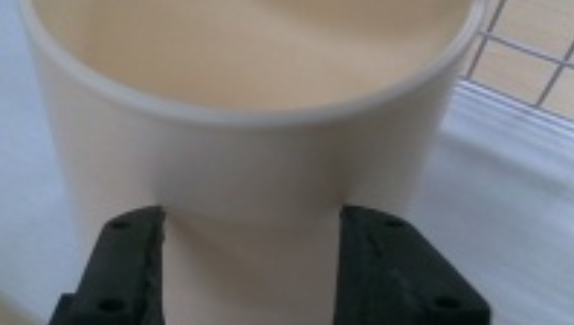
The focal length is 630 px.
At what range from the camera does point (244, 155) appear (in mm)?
84

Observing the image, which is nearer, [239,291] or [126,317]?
[126,317]

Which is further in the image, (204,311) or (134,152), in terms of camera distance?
(204,311)

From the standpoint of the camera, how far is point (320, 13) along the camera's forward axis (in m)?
0.170

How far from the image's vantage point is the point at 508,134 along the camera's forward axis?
0.730 ft

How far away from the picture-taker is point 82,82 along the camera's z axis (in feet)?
0.271

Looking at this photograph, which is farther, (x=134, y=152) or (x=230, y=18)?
(x=230, y=18)

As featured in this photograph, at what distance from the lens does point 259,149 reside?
8.4 cm

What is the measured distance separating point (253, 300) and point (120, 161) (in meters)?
0.043

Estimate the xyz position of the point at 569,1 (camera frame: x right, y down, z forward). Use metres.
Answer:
(0.119, -0.068, 0.298)

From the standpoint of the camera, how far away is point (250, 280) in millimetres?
112

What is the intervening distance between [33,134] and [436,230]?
0.133 metres

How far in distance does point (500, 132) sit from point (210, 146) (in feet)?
0.528

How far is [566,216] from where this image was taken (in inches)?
7.94

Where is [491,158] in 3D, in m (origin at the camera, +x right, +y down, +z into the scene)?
(0.064, -0.001, 0.214)

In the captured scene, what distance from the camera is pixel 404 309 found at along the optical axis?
0.252 ft
